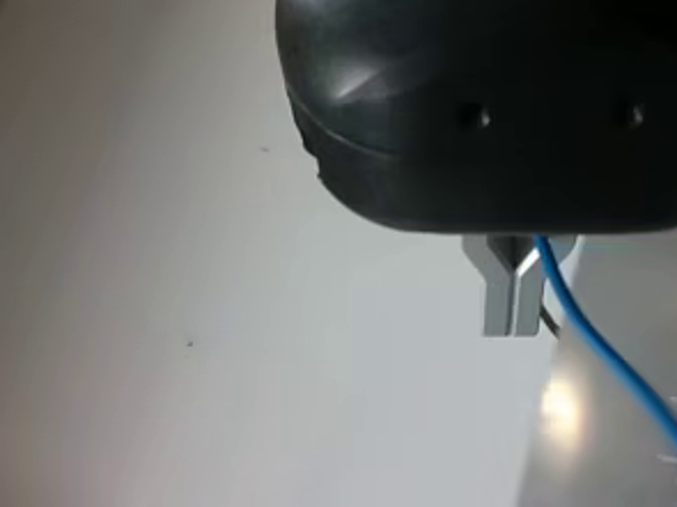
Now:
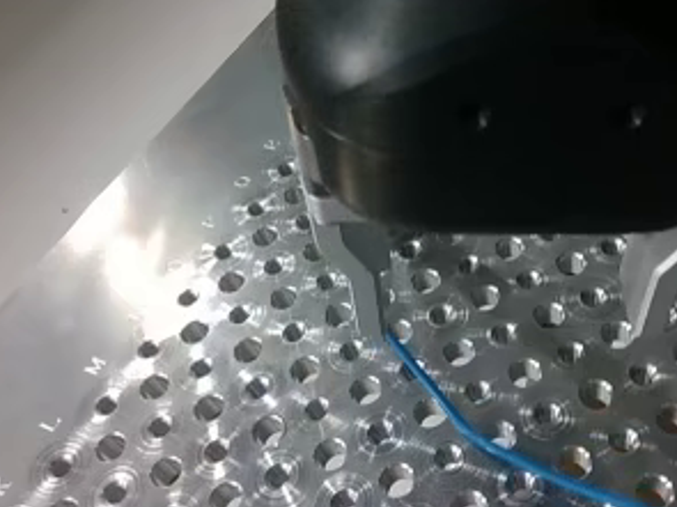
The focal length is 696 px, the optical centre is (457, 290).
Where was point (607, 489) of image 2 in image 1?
out of view
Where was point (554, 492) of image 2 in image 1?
out of view
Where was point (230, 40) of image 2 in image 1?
out of view
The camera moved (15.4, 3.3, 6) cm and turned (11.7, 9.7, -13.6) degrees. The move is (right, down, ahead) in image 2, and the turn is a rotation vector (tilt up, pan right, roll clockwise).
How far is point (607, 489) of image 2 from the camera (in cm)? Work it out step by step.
Match in image 1: out of view, so can't triangulate
Depth ≈ 17.1 cm
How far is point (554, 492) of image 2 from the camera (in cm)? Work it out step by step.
Match in image 1: out of view, so can't triangulate
Depth ≈ 17.3 cm
